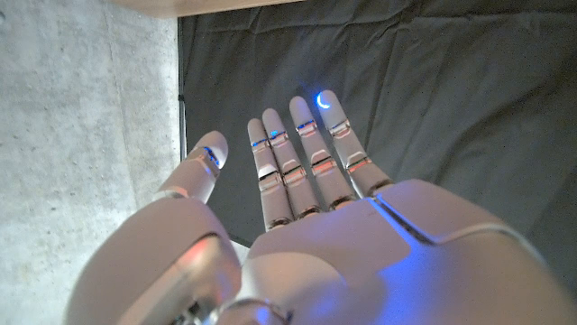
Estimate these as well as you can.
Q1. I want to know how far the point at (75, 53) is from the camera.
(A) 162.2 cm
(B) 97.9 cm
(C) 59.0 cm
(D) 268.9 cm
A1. (C)

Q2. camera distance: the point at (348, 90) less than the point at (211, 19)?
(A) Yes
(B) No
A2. (A)

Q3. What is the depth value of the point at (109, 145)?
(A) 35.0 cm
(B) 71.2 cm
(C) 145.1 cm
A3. (B)

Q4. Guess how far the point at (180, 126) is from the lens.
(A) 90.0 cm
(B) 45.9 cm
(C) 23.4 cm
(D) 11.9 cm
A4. (A)

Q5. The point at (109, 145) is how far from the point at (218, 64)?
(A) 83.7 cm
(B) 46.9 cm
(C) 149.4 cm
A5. (B)

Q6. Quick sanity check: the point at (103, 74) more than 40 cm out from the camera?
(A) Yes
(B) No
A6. (A)

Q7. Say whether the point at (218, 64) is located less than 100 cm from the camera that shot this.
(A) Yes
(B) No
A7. (A)

